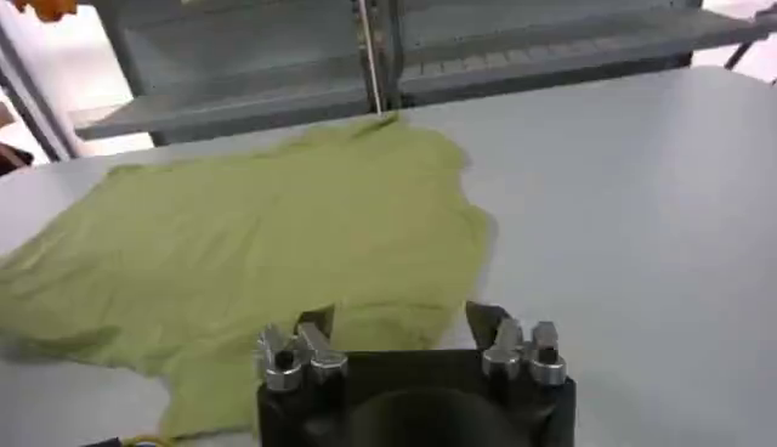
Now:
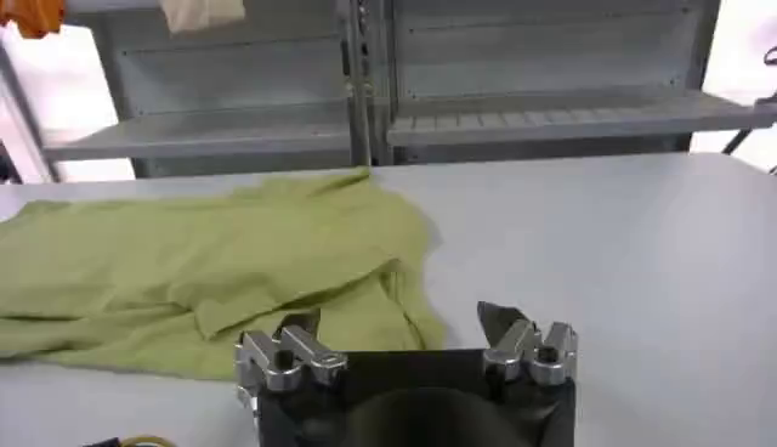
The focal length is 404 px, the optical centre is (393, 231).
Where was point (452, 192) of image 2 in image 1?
[474, 124]
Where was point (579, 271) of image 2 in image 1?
[589, 171]
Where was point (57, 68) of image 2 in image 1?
[63, 51]
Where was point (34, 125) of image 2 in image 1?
[48, 111]
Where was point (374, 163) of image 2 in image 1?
[389, 111]
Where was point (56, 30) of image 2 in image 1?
[72, 11]
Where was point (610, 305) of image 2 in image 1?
[615, 192]
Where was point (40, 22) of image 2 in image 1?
[56, 4]
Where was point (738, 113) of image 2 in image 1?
[738, 27]
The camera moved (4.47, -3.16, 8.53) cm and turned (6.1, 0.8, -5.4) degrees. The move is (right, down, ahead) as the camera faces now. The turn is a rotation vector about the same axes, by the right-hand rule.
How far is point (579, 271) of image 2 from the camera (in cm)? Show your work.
Match in image 1: (589, 171)
Lens distortion: small
Without the rotation = (589, 171) rotated by (-6.1, -0.8, 5.4) degrees = (583, 233)
Disparity in y = 233 − 271 = -38 px
Pixels from centre = 233 − 231 = 2 px
Depth = (focal length × move down − pixels from centre × move ahead) ÷ disparity = (404 × (-3.16) − 2 × 8.53) ÷ (-38) = (-1276.64 − 17.06) ÷ (-38) = -1293.7 ÷ (-38) = 34.0 cm
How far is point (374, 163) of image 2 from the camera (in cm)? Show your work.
Match in image 1: (389, 111)
Lens distortion: small
Without the rotation = (389, 111) rotated by (-6.1, -0.8, 5.4) degrees = (393, 156)
Disparity in x = 393 − 374 = 19 px
Pixels from centre = 393 − 393 = 0 px
Depth = (focal length × move right − pixels from centre × move ahead) ÷ disparity = (404 × 4.47 − 0 × 8.53) ÷ 19 = (1805.88 − 0) ÷ 19 = 1805.88 ÷ 19 = 95.0 cm
